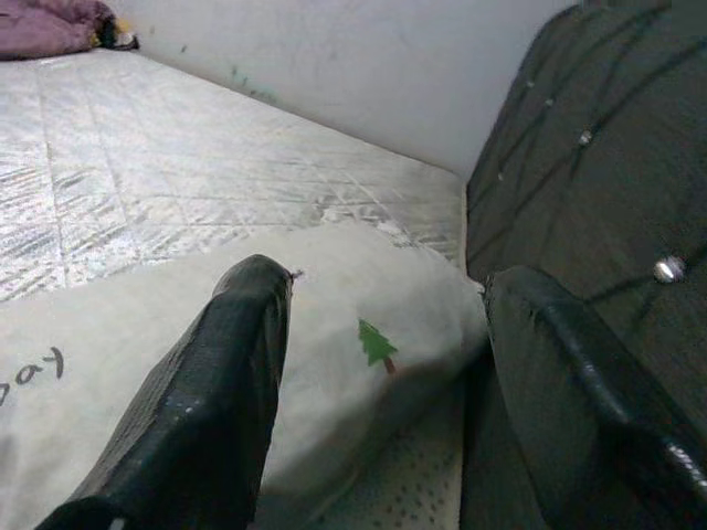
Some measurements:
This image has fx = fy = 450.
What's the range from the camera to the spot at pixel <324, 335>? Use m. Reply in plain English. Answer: Close to 0.397m.
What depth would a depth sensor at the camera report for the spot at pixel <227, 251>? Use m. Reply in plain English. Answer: I'd estimate 0.514m.
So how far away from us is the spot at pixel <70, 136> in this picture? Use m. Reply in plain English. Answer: It's about 0.895m away.
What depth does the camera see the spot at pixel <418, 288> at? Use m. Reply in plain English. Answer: Maybe 0.509m.
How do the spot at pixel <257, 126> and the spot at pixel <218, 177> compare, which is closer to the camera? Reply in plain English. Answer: Pretty sure it's the spot at pixel <218, 177>.
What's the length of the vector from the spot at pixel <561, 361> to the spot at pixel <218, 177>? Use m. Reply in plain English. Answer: About 0.936m.
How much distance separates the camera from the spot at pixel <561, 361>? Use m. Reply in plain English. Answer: It's 0.068m away.
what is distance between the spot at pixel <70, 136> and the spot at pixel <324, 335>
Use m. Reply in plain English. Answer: That's roughly 0.798m.
